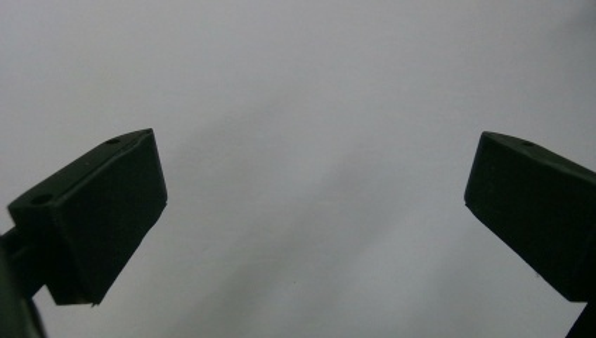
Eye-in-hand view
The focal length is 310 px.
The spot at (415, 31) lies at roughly 9.2 in from the camera.
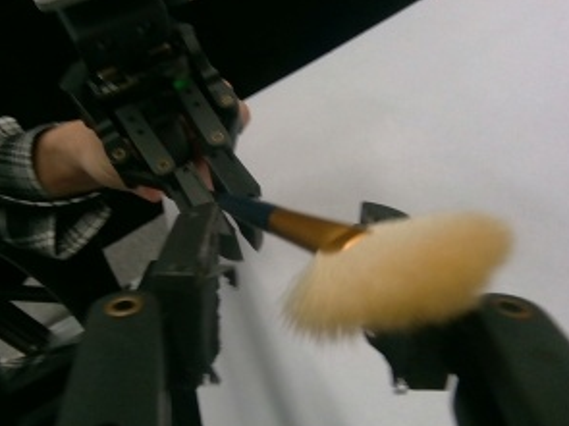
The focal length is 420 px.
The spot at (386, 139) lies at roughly 14.0 in from the camera.
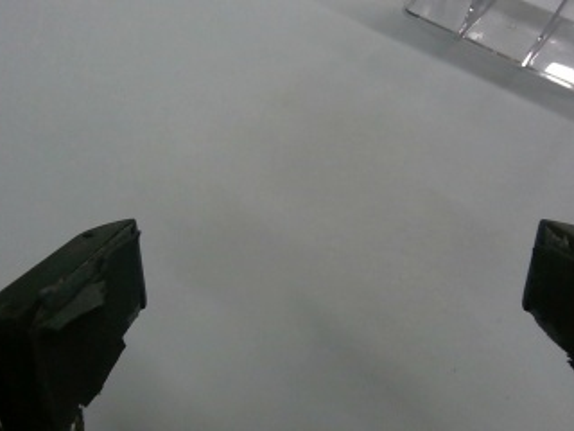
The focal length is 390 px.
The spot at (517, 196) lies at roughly 7.4 in from the camera.
